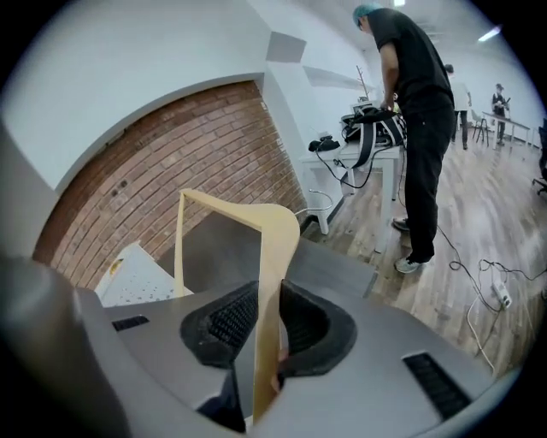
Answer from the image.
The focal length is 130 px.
With point (323, 248) set to zero depth, point (208, 172) sits at 44.8 cm.
Point (355, 171) lies at roughly 184.2 cm from the camera.
Depth comparison of point (353, 198) and point (380, 268): the farther is point (353, 198).
Measured from the camera, the closer of point (182, 130) and point (345, 232) is point (182, 130).
